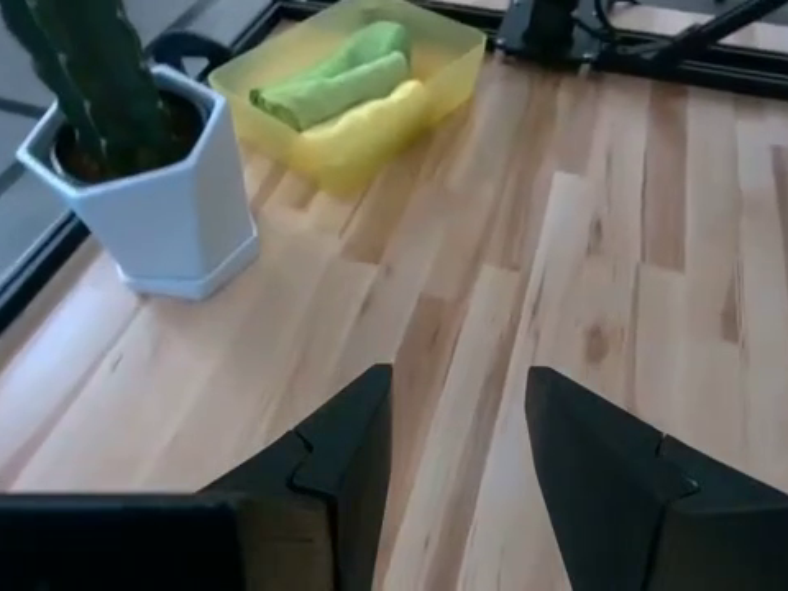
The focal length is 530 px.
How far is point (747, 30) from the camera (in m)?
0.697
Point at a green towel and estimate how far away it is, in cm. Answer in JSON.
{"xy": [360, 74], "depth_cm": 56.3}
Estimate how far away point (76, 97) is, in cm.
32.8
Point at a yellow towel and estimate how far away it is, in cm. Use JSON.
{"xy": [357, 138], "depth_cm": 51.8}
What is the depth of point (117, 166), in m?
0.366
